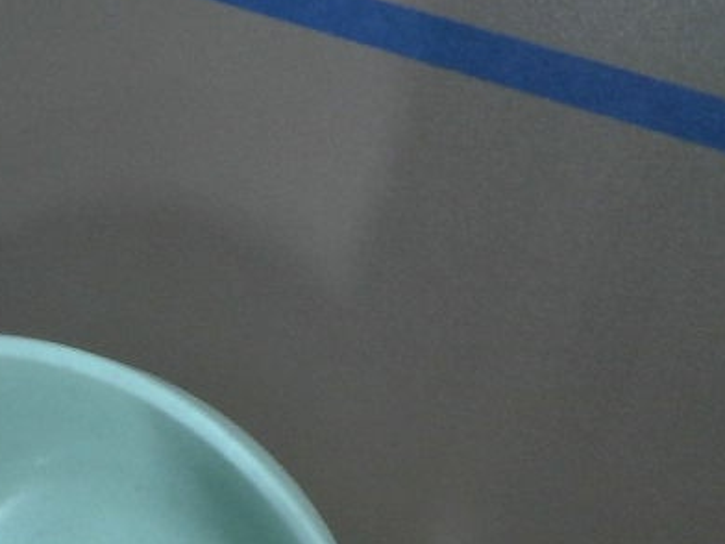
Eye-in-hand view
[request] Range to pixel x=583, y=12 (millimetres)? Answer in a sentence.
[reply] In camera coordinates, pixel x=583, y=12 has a depth of 178 mm.
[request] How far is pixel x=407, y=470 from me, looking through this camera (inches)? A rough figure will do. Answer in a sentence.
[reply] In camera coordinates, pixel x=407, y=470 has a depth of 7 in.
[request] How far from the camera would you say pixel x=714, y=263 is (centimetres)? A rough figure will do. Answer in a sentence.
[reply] From the viewpoint of this photo, pixel x=714, y=263 is 17 cm away.
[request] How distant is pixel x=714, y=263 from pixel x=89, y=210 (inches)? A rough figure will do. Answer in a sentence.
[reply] The Euclidean distance from pixel x=89, y=210 to pixel x=714, y=263 measures 5 in.
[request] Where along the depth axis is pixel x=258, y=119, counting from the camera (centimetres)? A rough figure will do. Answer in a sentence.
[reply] The camera is separated from pixel x=258, y=119 by 19 cm.
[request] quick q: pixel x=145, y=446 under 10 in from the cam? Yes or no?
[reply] yes
